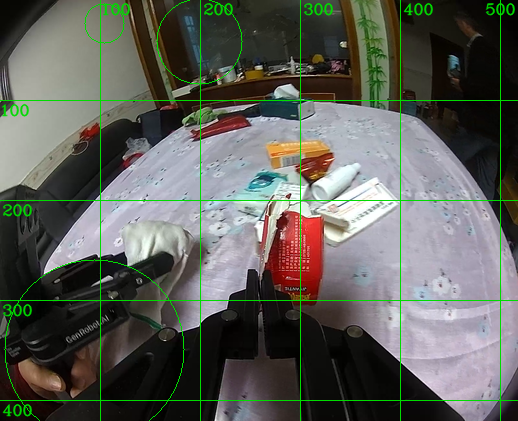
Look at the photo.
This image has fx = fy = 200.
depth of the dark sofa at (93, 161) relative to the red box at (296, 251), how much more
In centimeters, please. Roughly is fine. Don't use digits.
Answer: seventy-eight centimetres
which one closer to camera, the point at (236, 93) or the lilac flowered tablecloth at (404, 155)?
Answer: the lilac flowered tablecloth at (404, 155)
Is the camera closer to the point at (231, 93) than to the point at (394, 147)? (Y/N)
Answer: N
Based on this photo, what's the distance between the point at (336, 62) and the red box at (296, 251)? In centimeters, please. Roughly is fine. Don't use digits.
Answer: one hundred seventeen centimetres
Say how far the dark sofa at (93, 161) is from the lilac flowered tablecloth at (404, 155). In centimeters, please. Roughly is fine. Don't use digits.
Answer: one hundred fifty centimetres
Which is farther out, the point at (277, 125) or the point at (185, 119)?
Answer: the point at (185, 119)
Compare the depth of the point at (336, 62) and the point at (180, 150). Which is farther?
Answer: the point at (336, 62)
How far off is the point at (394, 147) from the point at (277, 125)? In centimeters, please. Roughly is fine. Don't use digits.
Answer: thirty centimetres
